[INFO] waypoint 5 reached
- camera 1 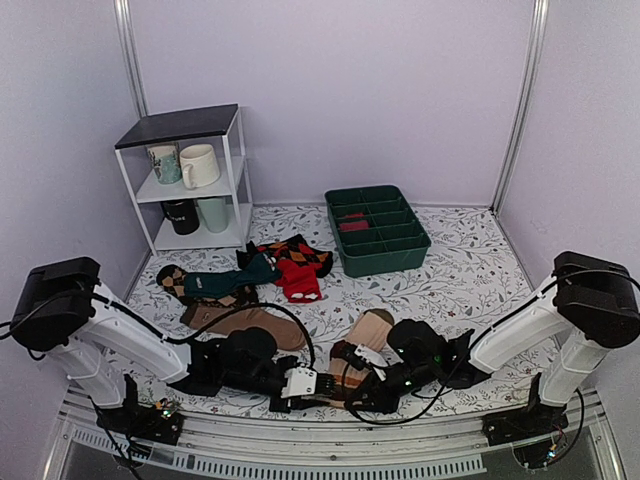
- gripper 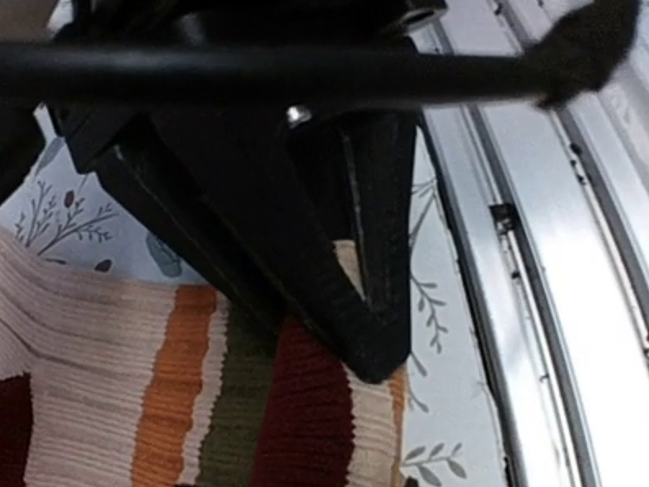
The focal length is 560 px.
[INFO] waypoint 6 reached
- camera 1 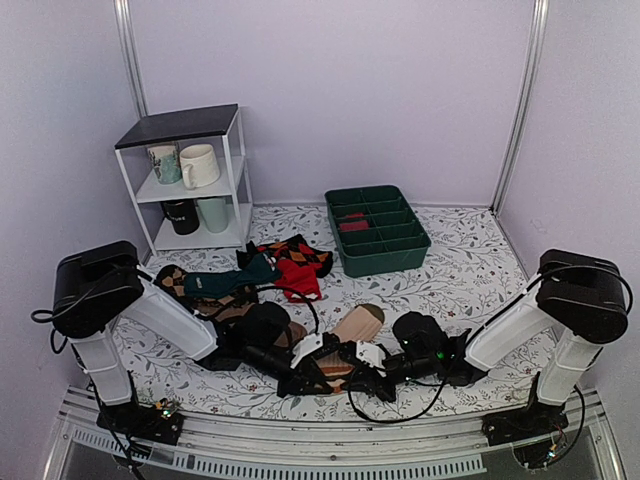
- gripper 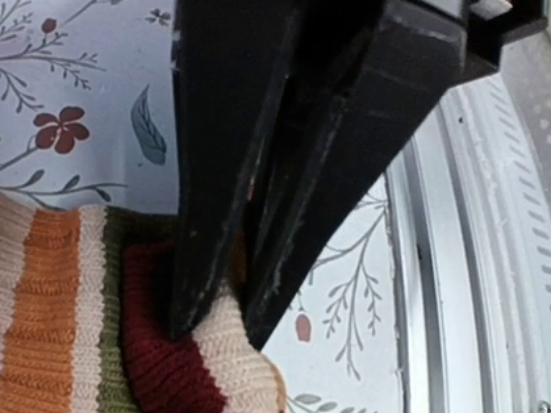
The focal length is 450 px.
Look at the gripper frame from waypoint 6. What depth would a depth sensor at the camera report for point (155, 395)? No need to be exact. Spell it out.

Nine centimetres.

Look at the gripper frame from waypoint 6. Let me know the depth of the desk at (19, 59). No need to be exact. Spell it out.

Thirteen centimetres.

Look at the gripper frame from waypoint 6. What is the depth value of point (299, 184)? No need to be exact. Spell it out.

Eight centimetres.

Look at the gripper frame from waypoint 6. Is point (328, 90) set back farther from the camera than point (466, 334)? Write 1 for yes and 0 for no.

0

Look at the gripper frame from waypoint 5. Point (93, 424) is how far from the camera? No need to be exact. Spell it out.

Fifteen centimetres.

